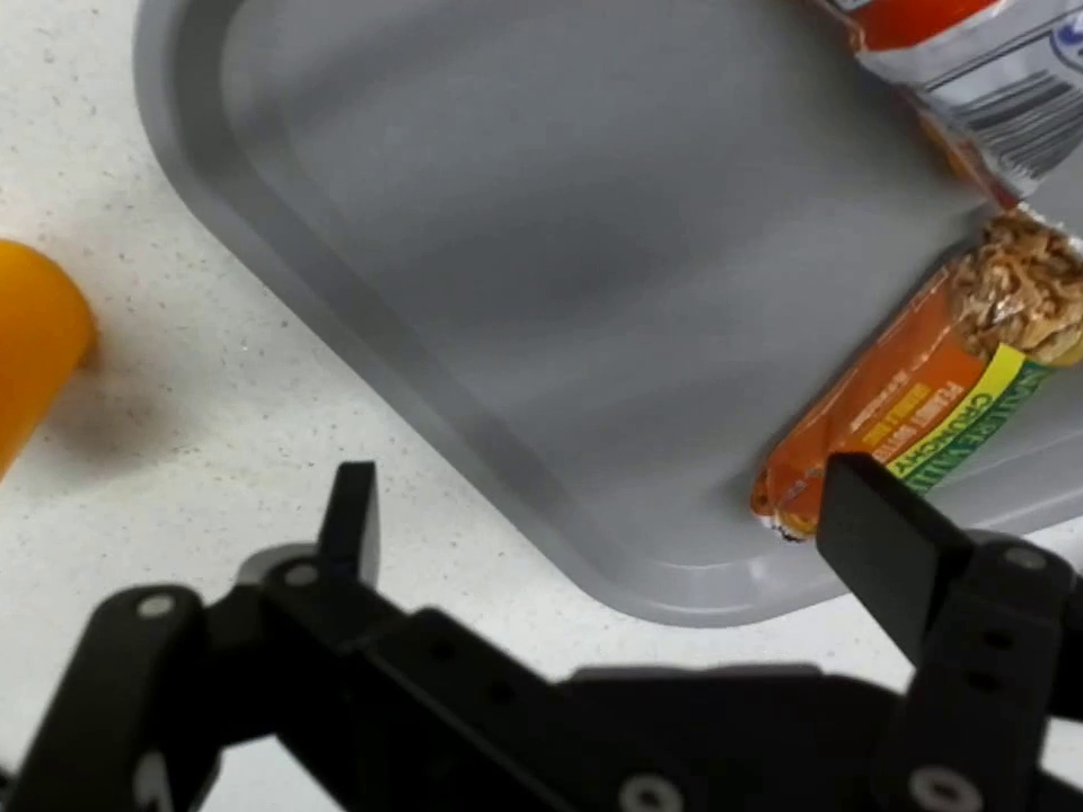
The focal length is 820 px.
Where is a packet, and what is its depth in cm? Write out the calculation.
Location: (1017, 308)
Opposite edges: (893, 318), (994, 432)
Apparent size = sqrt((994 - 893)^2 + (432 - 318)^2) = 152 px
Real size ≈ 4.3 cm
Depth = focal length * real size / apparent size = 820 * 4.3 / 152 = 23.2 cm
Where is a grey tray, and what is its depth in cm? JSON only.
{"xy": [596, 210], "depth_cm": 24.8}
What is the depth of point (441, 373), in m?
0.291
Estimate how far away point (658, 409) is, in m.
0.289
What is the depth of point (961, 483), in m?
0.285
